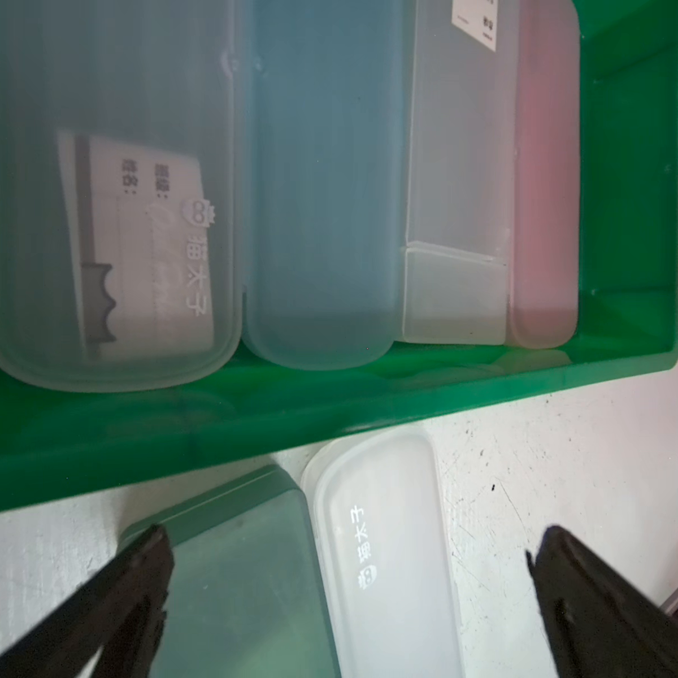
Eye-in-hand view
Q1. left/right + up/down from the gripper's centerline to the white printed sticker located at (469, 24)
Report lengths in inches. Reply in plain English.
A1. 2.3 inches right and 5.2 inches up in the gripper frame.

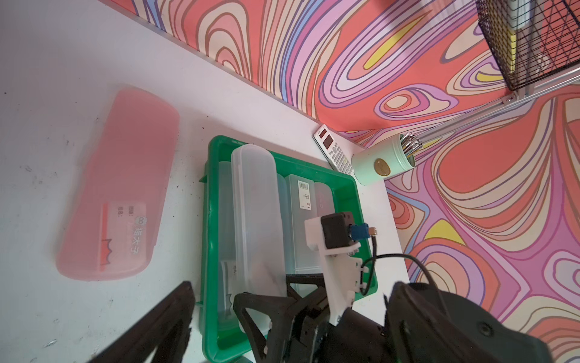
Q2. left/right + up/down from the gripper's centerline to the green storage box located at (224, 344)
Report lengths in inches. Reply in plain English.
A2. 2.8 inches left and 6.3 inches down in the gripper frame.

